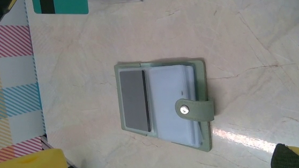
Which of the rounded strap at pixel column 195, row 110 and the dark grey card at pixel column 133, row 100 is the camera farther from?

the dark grey card

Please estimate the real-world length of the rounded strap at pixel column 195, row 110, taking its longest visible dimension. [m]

0.040 metres

